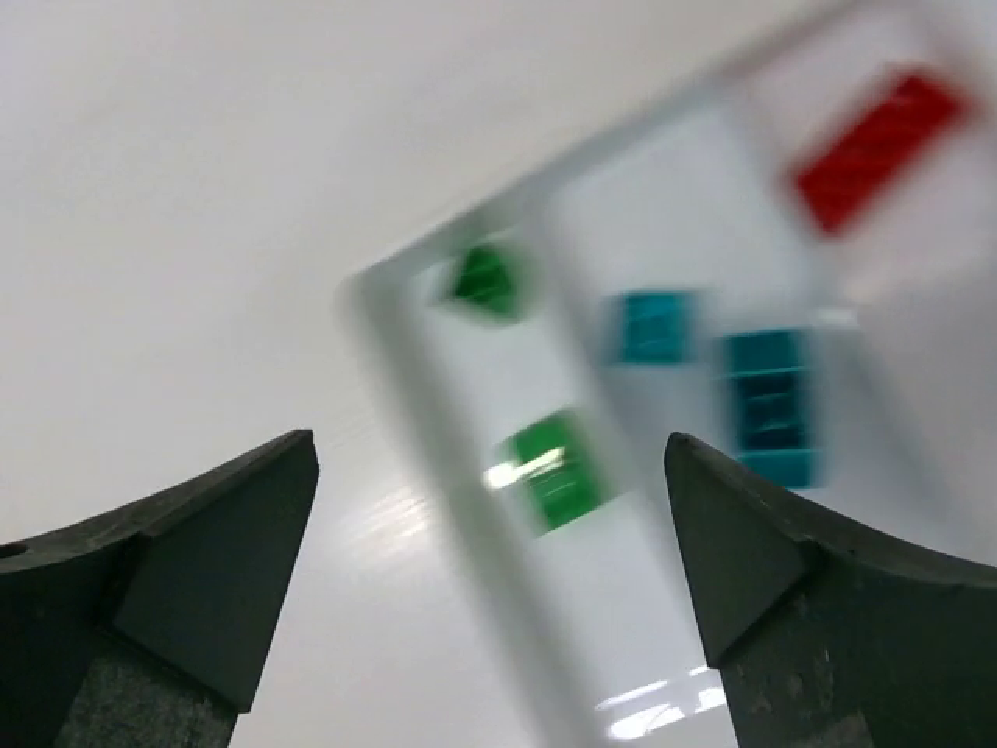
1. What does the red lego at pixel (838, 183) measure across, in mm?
I'd estimate 25 mm.
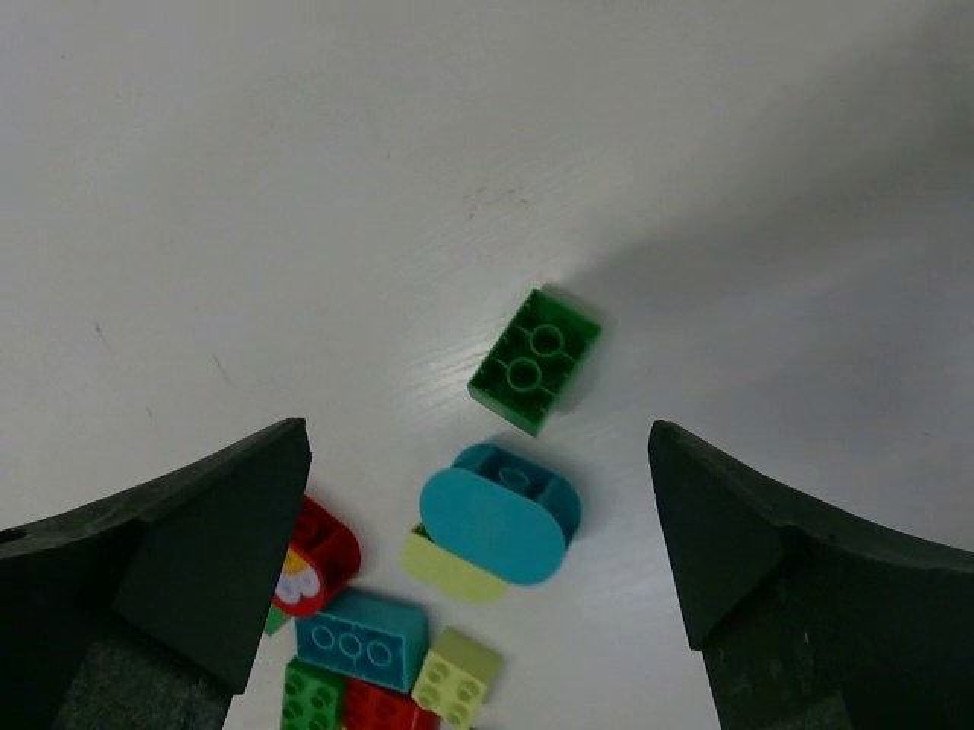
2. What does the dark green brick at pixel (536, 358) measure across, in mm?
I'd estimate 32 mm.
